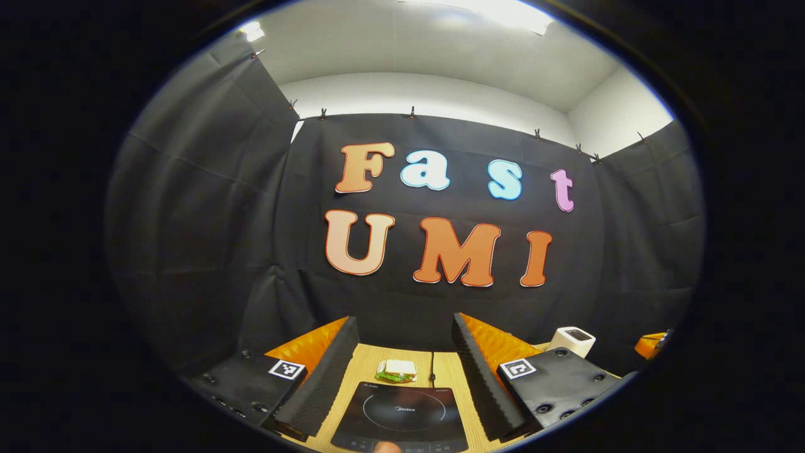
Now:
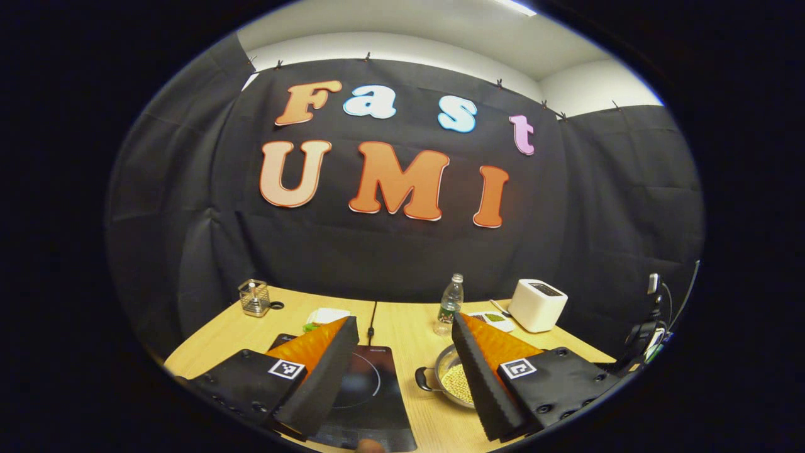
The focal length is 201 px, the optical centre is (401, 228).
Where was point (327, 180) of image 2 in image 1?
[391, 252]
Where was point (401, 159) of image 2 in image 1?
[458, 233]
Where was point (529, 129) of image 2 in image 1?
[569, 184]
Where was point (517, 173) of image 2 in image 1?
[559, 233]
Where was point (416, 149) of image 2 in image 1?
[471, 222]
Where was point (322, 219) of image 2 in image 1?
[388, 286]
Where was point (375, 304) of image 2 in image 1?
[432, 354]
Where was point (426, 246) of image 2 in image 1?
[480, 307]
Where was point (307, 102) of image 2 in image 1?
[364, 168]
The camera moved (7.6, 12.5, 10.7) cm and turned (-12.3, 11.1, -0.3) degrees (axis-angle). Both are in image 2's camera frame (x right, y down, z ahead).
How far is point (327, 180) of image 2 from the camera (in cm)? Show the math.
Same point in image 1: (391, 252)
Lens distortion: too large to triangulate
Estimated depth ≈ 65.2 cm
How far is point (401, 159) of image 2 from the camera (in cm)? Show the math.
Same point in image 1: (458, 233)
Lens distortion: too large to triangulate
Estimated depth ≈ 68.2 cm
